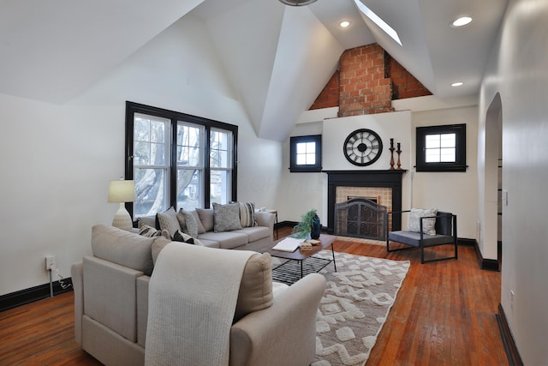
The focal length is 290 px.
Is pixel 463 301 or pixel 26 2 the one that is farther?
pixel 463 301

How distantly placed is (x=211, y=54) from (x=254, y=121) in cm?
158

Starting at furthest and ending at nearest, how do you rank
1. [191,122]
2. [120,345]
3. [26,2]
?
1. [191,122]
2. [26,2]
3. [120,345]

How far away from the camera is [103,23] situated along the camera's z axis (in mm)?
2604

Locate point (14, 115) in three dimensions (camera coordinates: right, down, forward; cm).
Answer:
(-255, -67, 283)

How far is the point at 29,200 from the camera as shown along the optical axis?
2949mm

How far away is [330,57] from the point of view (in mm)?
6066

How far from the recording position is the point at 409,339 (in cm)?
231

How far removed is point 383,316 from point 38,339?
2.89 meters

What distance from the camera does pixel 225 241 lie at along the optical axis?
380 cm

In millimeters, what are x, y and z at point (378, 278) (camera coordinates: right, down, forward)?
(1311, 1197, 3619)

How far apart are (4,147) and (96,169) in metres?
0.86

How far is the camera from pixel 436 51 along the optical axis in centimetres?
326

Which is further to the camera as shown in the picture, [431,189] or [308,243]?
[431,189]

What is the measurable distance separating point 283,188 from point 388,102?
3.06m

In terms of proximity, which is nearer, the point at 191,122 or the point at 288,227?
the point at 191,122

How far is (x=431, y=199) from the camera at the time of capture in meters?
5.52

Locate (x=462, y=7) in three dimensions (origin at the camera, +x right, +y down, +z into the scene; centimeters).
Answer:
(158, -147, 240)

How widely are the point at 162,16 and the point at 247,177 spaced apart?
3.62m

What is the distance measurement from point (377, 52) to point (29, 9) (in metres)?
5.65

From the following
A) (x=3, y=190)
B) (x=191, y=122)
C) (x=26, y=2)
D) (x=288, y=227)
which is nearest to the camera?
(x=26, y=2)

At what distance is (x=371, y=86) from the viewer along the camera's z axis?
6012 millimetres

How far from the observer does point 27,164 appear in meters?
2.93
